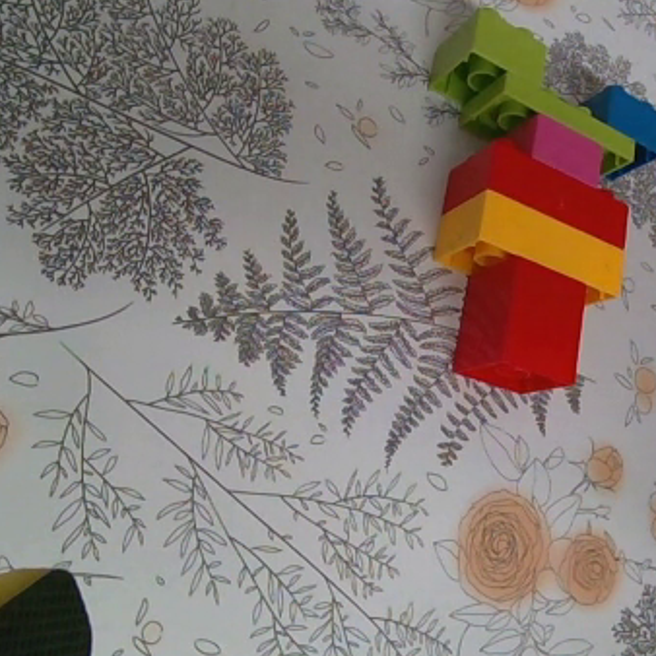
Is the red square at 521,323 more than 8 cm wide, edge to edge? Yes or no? no
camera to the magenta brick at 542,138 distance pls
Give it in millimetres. about 275 mm
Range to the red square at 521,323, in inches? about 10.1 in
